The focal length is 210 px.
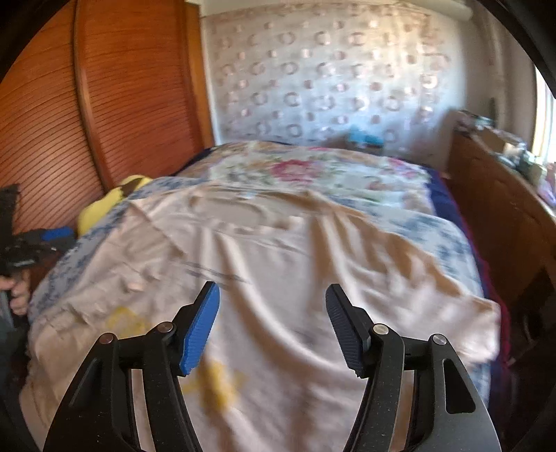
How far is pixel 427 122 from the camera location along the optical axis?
52.50 inches

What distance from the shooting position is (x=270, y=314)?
0.605ft

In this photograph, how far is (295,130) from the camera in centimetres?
188.2

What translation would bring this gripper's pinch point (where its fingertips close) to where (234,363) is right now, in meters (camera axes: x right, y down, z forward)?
(-0.033, 0.073, 0.021)

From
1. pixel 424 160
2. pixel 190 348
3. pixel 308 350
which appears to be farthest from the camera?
pixel 424 160

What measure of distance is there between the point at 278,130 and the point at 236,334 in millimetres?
2065

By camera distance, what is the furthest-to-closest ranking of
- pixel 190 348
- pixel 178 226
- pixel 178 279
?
pixel 178 226
pixel 178 279
pixel 190 348

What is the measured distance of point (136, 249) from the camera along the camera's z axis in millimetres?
264

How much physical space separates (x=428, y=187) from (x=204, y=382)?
1190mm

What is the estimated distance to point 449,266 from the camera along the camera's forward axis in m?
0.199

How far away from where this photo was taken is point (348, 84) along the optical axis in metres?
1.448

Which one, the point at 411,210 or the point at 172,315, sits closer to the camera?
the point at 172,315

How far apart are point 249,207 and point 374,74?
6.039 ft

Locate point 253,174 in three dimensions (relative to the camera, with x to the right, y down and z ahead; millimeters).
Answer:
(-96, -281, 1051)

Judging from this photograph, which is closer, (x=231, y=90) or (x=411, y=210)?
(x=411, y=210)

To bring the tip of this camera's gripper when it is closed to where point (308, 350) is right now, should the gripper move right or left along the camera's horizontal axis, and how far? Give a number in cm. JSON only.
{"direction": "right", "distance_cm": 2.8}

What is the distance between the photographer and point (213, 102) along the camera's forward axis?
1.925m

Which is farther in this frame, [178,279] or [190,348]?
[178,279]

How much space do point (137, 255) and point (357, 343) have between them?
28.8 centimetres

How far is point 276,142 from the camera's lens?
1381 mm

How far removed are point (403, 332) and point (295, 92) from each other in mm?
2010

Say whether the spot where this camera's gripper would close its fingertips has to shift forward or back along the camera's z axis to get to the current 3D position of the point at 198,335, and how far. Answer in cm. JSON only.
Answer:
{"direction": "back", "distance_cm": 5.1}

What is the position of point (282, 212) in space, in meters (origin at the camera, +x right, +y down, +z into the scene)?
(0.015, -0.026, 0.304)

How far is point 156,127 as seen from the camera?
916 millimetres

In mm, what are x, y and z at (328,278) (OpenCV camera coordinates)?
(56, 48, 205)

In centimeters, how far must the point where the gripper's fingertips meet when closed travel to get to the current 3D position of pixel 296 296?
7.7

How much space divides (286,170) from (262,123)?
3.799 ft
